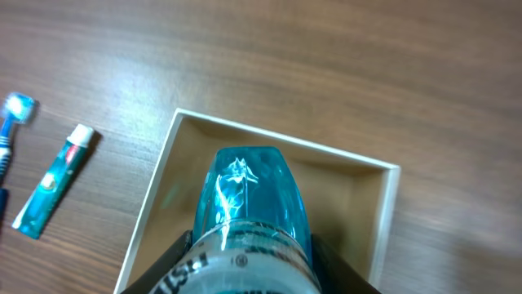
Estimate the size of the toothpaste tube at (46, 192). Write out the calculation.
Real span ~ 14.3 cm
Opposite edges: (24, 233), (84, 126)
Span in the image = sqrt((84 - 24)**2 + (233 - 126)**2) = 123 px
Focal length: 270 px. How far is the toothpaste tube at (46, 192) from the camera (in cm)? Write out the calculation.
Distance from the camera = focal length * real span / span in the image = 270 * 14.3 / 123 = 31.4 cm
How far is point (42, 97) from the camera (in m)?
0.339
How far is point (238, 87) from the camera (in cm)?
33.0
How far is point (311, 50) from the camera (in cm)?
33.5
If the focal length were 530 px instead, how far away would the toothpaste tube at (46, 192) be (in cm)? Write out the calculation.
Distance from the camera = focal length * real span / span in the image = 530 * 14.3 / 123 = 61.6 cm
